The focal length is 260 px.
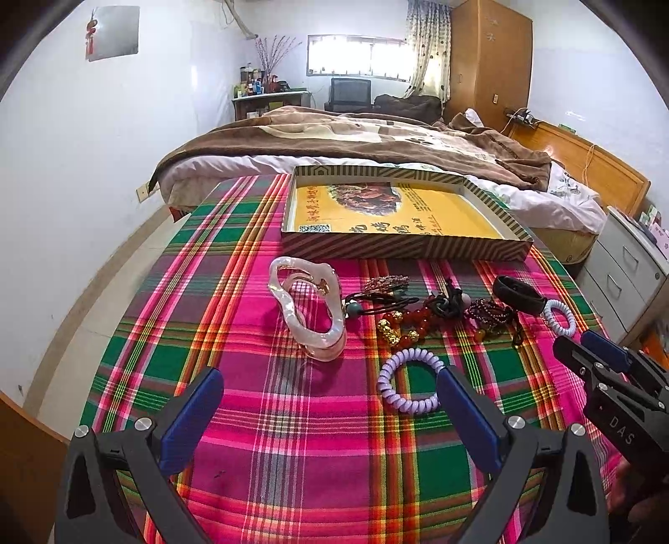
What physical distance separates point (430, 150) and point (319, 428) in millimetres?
1113

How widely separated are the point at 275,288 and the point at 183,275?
135 millimetres

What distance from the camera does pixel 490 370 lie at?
17.5cm

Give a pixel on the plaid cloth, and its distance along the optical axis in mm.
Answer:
(293, 419), 151 mm

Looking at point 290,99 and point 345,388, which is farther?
point 290,99

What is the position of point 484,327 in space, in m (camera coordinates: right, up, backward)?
(0.136, -0.031, -0.199)

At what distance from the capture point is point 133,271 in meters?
1.027

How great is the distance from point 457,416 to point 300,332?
10.9 centimetres

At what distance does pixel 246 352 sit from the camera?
18.6cm

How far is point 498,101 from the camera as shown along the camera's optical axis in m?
1.362

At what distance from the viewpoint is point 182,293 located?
229 millimetres

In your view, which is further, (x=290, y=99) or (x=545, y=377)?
(x=290, y=99)

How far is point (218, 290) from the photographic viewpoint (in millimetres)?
234

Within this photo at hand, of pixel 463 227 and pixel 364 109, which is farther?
pixel 364 109

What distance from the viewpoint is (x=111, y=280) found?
0.979 m

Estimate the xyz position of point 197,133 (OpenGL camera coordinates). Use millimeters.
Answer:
(-1057, 1251, -1532)

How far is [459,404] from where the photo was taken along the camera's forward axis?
84mm

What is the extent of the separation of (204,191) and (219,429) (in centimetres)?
77.7
